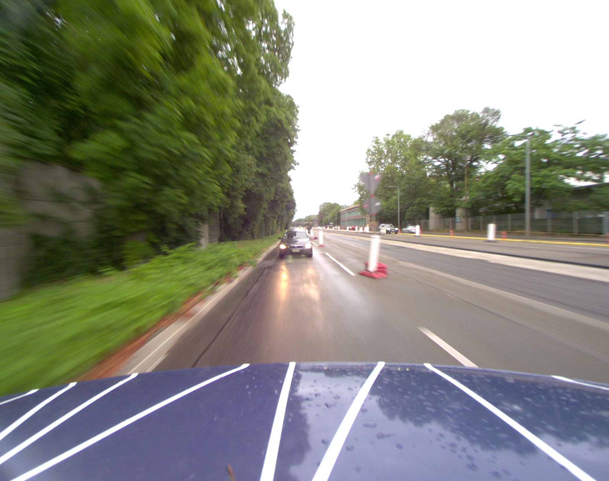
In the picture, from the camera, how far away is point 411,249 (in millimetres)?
18301

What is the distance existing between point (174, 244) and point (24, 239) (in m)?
5.85

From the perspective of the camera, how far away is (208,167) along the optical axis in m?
10.2

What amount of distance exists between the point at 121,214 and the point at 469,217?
1811 inches

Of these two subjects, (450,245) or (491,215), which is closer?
(450,245)

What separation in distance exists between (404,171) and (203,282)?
72.3 meters

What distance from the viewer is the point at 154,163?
23.1 ft

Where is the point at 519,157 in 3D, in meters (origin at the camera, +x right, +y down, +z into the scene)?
(25.71, -10.03, 32.45)

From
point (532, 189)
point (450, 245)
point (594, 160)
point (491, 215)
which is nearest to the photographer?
point (450, 245)

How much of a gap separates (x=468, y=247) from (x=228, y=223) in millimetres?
20787

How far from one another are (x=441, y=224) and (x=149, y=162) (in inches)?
2194

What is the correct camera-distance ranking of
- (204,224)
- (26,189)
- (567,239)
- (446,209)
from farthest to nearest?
(446,209) → (567,239) → (204,224) → (26,189)

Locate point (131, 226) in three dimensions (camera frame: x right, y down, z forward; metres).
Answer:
(-6.06, -0.49, 8.86)

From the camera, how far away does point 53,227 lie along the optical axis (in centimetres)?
947

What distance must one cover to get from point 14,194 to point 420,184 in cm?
6323

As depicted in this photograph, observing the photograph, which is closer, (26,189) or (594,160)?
(26,189)

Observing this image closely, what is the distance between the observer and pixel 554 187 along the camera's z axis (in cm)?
2671

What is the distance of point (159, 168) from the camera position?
7.45m

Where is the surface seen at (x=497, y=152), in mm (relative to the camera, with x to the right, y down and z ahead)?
(25530, -11777, 35756)

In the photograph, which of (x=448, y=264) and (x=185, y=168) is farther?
(x=448, y=264)

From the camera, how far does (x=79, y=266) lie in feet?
30.9

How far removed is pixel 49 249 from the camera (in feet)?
29.2

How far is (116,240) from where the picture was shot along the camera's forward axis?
1082cm
